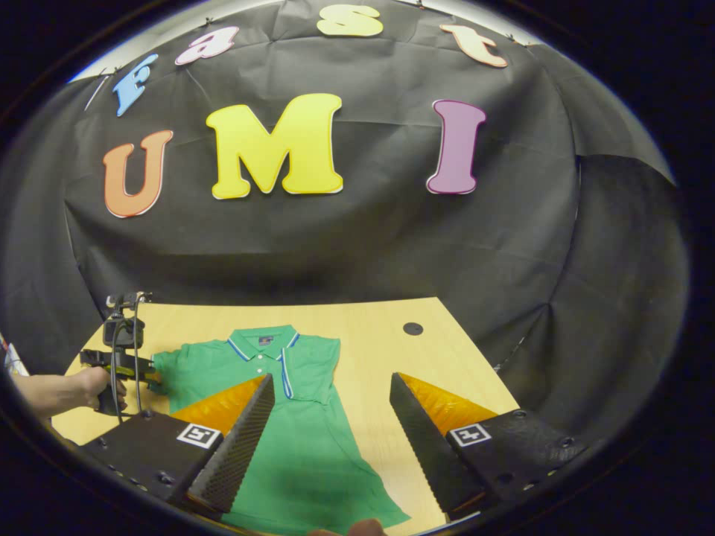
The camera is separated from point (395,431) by 313 millimetres.
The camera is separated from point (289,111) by 441 millimetres.
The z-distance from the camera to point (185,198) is 501 millimetres.
